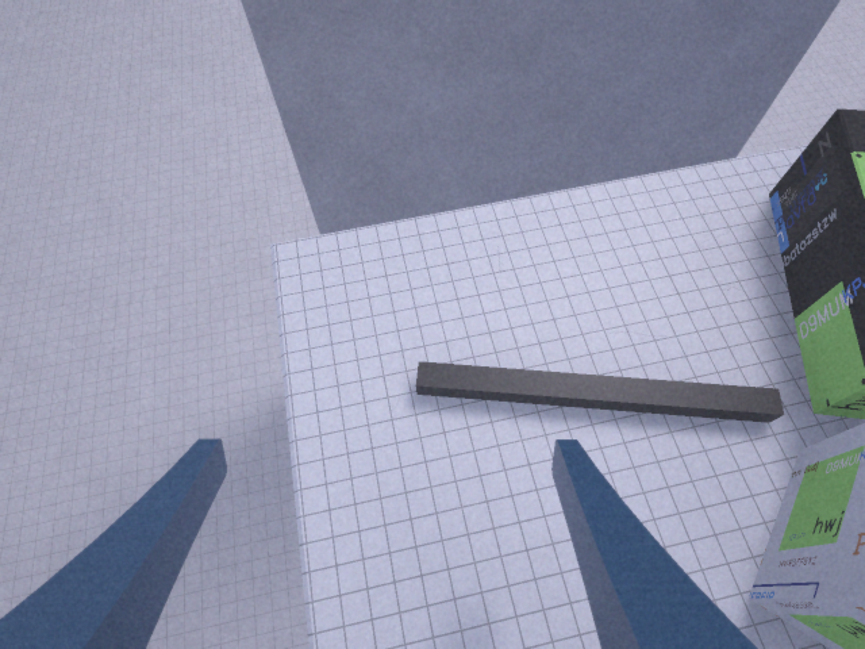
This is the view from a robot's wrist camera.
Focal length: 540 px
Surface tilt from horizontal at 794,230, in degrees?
~90 degrees
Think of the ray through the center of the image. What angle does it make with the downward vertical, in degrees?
~27 degrees
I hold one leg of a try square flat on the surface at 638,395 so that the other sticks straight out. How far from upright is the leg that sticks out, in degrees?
~1 degree
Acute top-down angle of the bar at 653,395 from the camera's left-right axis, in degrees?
~5 degrees
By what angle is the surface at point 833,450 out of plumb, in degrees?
~0 degrees
